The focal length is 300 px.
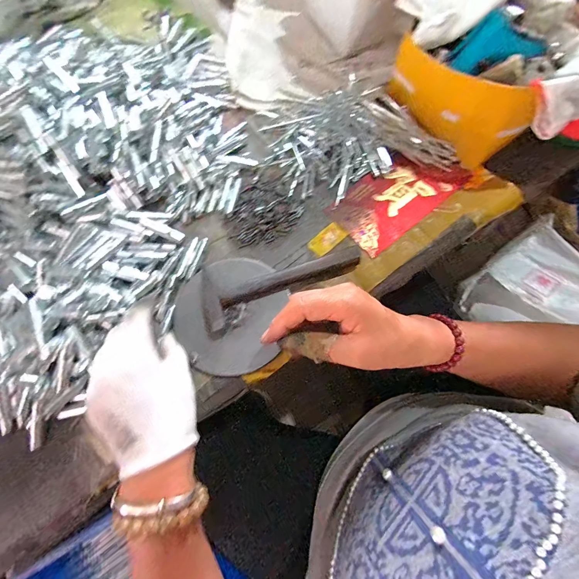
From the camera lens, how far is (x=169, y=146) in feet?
1.208

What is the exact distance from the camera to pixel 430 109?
0.362 m

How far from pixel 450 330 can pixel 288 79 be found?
397 mm

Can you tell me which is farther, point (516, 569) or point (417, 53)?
point (417, 53)

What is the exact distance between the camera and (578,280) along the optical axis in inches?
30.62

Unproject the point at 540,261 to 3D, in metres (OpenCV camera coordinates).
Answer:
(0.691, -0.077, 0.835)

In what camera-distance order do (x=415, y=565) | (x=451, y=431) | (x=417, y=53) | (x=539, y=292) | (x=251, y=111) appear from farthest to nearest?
(x=539, y=292) → (x=251, y=111) → (x=417, y=53) → (x=451, y=431) → (x=415, y=565)

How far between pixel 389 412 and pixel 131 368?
32.7 centimetres

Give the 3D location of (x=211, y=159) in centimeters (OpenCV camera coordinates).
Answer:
(-9.8, -16.4, 38.4)

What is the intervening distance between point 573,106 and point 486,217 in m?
0.121

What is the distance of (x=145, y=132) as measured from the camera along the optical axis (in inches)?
13.77

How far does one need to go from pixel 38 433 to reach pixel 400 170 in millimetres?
486

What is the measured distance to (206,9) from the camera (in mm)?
476

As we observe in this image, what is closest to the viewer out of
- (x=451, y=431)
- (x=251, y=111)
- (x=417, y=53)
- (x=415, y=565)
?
(x=415, y=565)

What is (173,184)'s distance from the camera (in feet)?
1.227

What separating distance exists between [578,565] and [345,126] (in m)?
0.418

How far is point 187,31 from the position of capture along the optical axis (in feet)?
1.519

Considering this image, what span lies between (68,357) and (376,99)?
1.517ft

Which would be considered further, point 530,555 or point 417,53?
point 417,53

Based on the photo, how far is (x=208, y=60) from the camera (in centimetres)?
44.2

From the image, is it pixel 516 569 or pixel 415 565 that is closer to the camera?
pixel 516 569

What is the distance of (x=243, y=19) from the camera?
466 mm

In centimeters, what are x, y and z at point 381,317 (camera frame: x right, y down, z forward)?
(8.1, 2.4, 26.5)
